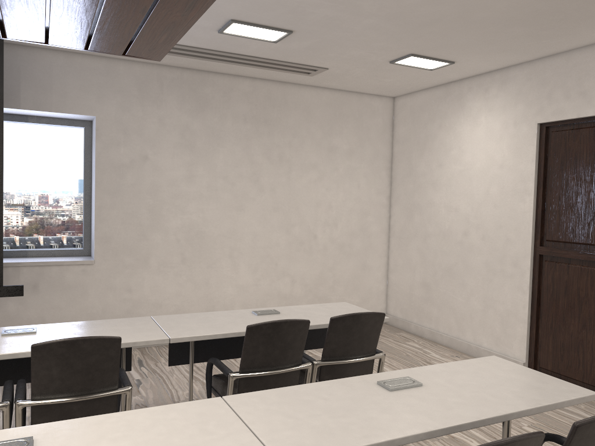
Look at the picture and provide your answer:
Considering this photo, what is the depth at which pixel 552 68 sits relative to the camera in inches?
180

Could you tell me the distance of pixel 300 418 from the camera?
1875 mm

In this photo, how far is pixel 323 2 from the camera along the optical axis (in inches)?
138

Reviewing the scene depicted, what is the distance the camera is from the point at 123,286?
5260 mm

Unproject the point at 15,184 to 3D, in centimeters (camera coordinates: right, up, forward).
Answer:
(-282, 39, 515)

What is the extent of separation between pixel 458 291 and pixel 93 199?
395cm

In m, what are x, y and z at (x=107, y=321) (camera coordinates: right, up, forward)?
(-1.19, -0.62, 3.23)

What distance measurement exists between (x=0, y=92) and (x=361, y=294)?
4471mm

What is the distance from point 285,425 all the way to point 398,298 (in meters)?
4.90

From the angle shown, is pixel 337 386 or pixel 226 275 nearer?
pixel 337 386

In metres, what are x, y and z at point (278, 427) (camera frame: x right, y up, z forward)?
(-0.07, -0.71, 1.80)

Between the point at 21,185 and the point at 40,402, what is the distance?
138 inches

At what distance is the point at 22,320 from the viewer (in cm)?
487

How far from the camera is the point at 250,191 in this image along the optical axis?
19.1 ft

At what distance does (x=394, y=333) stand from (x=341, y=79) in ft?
10.0

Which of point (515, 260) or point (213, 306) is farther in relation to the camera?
point (213, 306)

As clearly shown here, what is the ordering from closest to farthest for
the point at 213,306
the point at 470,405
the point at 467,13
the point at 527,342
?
the point at 470,405, the point at 467,13, the point at 527,342, the point at 213,306

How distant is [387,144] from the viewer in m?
6.62

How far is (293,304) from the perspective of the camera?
20.1ft

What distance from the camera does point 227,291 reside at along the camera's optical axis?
5.76 metres

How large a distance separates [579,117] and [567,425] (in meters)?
2.48

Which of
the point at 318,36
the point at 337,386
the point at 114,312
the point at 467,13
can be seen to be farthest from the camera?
the point at 114,312

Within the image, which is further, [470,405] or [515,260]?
[515,260]
